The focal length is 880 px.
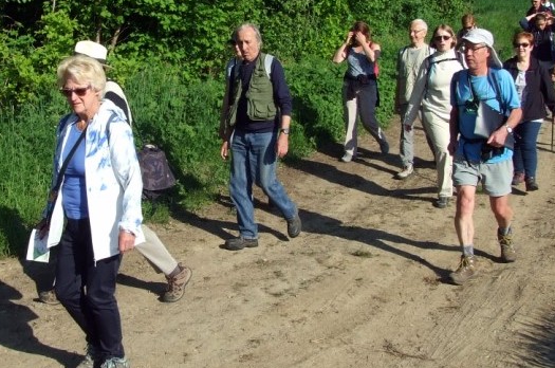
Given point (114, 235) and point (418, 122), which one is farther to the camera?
point (418, 122)

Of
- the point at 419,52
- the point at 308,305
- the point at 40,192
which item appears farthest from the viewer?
the point at 419,52

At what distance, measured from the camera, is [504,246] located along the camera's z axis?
7.25 meters

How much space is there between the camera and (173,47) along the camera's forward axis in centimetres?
1312

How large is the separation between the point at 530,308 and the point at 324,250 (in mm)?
2071

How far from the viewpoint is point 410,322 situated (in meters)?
6.03

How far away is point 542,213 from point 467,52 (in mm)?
2692

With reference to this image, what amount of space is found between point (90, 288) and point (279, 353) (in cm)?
135

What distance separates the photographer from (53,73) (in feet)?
37.5

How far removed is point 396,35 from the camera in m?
19.5

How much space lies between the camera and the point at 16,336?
19.1ft

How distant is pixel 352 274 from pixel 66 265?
279 cm

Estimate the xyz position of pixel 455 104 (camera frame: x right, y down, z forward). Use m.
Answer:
(1.40, -0.63, 6.96)

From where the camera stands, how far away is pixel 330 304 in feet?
20.9

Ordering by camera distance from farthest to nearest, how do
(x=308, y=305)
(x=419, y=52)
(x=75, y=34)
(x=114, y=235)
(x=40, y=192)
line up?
(x=75, y=34) > (x=419, y=52) > (x=40, y=192) > (x=308, y=305) > (x=114, y=235)

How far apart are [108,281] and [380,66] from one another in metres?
9.57

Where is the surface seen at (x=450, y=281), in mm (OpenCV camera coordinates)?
(1360, 767, 6843)

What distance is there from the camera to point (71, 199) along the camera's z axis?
488 cm

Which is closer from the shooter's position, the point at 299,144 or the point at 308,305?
the point at 308,305

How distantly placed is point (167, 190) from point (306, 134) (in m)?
3.18

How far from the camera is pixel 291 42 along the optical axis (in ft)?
50.1

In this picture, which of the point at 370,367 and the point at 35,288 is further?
the point at 35,288

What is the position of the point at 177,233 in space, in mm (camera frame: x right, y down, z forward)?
(-942, 462, 8195)
